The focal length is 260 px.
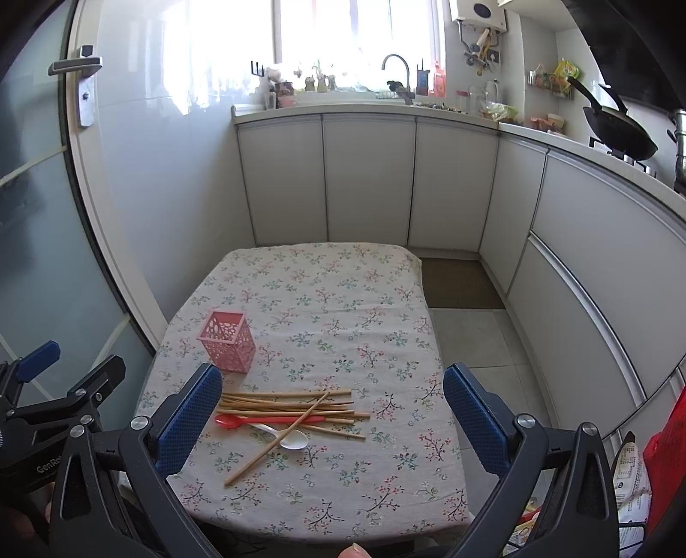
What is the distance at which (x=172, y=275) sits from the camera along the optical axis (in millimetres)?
736

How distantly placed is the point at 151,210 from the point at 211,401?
29.37 inches

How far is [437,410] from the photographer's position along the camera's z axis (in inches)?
15.81

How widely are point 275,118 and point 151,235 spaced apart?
749 mm

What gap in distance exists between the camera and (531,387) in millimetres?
710

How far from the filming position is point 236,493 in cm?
29.5

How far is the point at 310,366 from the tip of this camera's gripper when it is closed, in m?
0.385

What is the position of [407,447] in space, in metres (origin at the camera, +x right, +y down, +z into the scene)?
(0.116, 0.252, 0.358)

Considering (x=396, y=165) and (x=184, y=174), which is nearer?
(x=184, y=174)

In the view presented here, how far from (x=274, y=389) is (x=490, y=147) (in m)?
1.265

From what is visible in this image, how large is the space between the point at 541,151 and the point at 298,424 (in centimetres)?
106.6

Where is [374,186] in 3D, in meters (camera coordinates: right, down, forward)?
(0.180, -0.473, 1.133)

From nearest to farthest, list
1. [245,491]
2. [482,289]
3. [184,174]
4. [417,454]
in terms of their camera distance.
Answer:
1. [245,491]
2. [417,454]
3. [184,174]
4. [482,289]

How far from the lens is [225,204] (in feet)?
3.391

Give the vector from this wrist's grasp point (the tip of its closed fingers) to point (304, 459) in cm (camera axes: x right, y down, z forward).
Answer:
(-4.9, 22.9, 22.2)

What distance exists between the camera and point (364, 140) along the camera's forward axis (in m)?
1.005

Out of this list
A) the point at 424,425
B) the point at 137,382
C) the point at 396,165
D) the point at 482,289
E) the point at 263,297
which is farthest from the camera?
the point at 482,289

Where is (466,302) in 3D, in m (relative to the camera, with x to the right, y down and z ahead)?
(0.595, 0.056, 1.087)

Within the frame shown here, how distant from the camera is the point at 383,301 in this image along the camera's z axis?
637mm

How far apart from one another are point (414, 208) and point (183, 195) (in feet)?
3.260

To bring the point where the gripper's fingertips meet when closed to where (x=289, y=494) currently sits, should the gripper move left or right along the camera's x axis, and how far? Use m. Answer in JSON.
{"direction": "left", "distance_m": 0.069}

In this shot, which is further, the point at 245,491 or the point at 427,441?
the point at 427,441

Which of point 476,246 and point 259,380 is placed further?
point 476,246

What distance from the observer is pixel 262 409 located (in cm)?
41.7

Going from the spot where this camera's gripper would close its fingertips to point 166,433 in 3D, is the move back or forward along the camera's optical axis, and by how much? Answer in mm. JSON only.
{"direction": "back", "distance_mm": 64}

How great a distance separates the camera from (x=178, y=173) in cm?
69.4

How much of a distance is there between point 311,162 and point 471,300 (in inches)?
37.80
